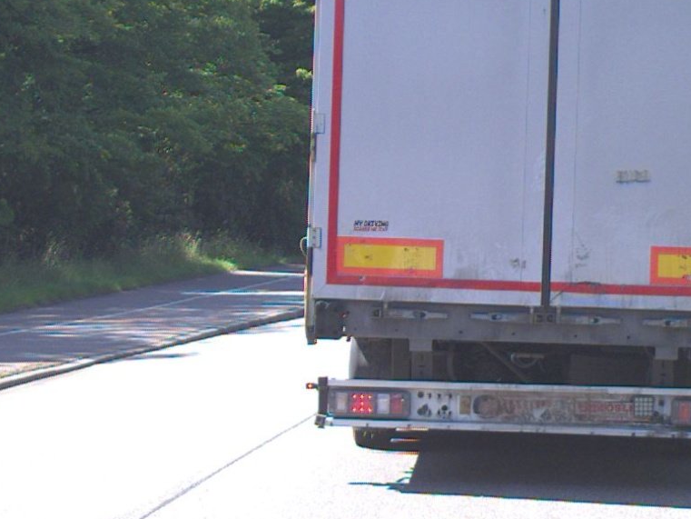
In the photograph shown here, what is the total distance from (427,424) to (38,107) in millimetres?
41573

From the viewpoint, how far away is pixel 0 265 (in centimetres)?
5103

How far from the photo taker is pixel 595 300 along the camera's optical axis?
15958mm

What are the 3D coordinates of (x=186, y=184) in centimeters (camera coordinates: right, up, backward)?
(-401, 188, -7850)

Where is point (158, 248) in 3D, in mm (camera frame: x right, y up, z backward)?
(-4271, 252, -70974)

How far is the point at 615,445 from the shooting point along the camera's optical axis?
16.3 metres

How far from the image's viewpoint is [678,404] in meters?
16.3

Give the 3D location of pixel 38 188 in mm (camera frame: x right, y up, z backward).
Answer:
(-6536, 1501, -66391)

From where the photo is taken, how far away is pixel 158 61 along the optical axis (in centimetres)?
6769

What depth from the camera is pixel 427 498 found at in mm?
16245

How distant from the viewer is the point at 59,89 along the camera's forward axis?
63.2 metres

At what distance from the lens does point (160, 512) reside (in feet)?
50.4

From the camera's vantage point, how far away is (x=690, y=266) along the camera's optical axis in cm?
1596
